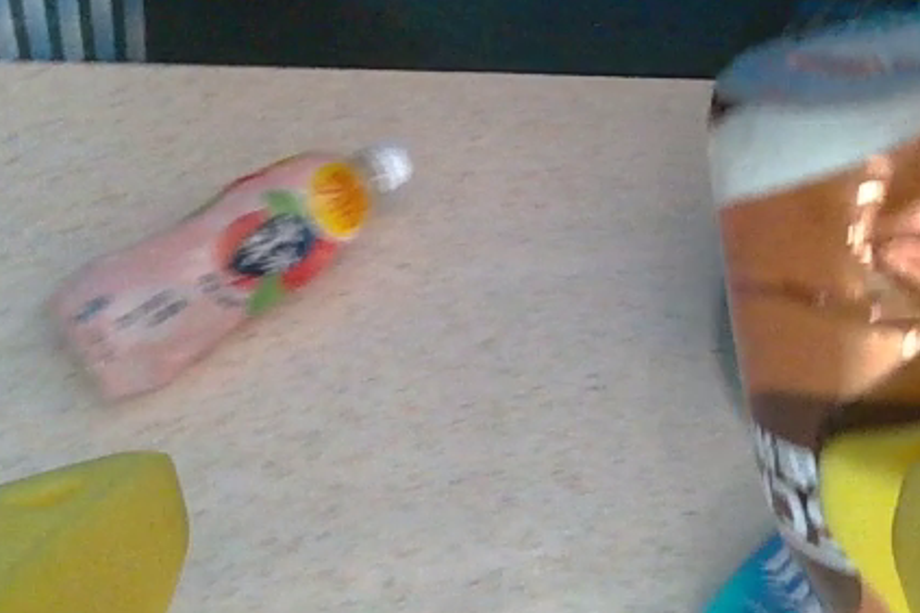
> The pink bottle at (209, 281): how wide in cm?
6.2 centimetres
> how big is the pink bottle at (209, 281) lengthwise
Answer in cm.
20.3 centimetres
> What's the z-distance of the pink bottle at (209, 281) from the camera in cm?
42.5 centimetres
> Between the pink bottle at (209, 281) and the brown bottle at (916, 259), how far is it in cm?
38.3 centimetres
